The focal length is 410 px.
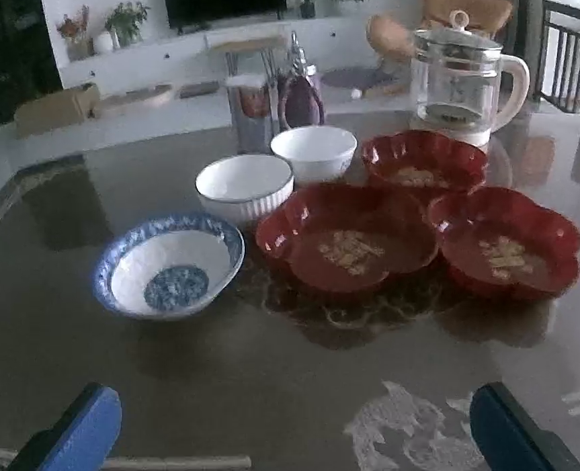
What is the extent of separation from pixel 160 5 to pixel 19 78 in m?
1.296

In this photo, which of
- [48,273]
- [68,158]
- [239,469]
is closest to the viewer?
[239,469]

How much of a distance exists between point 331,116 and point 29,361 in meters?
0.657

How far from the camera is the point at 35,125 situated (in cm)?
256.5

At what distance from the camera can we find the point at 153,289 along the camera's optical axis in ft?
1.347

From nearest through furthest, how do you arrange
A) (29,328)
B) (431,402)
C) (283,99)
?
(431,402), (29,328), (283,99)

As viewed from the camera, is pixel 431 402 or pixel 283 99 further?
pixel 283 99

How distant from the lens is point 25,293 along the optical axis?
1.427ft

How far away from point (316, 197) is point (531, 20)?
8.426 ft

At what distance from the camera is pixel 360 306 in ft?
1.252

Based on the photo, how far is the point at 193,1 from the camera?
263.8 centimetres

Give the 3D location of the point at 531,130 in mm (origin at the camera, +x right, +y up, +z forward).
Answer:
(472, 215, 699)

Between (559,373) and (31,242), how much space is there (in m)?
0.670

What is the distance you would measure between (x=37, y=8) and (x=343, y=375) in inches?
134.81

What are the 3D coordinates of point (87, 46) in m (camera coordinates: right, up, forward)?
(-1.580, 1.519, 2.737)

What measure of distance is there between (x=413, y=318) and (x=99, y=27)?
3.274 m

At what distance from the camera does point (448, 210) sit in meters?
0.450

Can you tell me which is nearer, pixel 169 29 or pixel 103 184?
pixel 103 184

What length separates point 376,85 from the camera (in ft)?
8.125

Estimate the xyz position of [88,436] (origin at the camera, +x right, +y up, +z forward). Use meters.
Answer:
(-0.050, -0.048, 0.084)

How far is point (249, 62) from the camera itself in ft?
9.154

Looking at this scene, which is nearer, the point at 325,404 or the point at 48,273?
the point at 325,404

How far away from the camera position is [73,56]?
276.1 centimetres
